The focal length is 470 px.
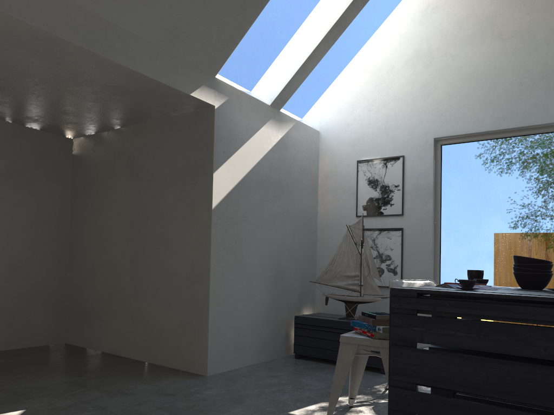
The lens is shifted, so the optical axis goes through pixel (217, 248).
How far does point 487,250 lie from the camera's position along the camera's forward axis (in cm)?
418

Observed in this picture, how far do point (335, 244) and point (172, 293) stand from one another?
1965mm

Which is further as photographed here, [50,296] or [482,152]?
[50,296]

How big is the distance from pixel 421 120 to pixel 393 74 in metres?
0.57

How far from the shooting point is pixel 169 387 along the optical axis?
3.32 metres

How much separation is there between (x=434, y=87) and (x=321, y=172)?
134 cm

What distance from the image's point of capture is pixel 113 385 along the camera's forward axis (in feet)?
10.8

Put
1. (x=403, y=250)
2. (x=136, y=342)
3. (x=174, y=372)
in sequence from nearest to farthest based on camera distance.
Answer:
(x=174, y=372), (x=136, y=342), (x=403, y=250)

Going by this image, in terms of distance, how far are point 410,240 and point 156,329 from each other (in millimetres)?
2530

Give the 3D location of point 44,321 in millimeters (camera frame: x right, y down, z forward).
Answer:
(-1733, 735, 4696)

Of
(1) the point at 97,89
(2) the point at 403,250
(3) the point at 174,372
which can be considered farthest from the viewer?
(2) the point at 403,250

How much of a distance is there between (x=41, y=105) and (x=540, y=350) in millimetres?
3720

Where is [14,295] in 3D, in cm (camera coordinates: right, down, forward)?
(-193, 45, 445)

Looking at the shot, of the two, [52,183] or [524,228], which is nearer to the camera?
[524,228]

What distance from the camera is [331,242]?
5.01 metres

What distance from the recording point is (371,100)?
4.80 metres

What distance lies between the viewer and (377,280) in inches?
184

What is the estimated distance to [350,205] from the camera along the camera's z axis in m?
4.89

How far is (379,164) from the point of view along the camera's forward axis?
186 inches

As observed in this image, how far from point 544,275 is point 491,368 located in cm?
123

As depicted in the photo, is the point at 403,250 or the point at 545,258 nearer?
the point at 545,258

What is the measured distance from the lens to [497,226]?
13.6 ft

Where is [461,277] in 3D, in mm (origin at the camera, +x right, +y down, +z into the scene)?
(2207, 270, 4299)
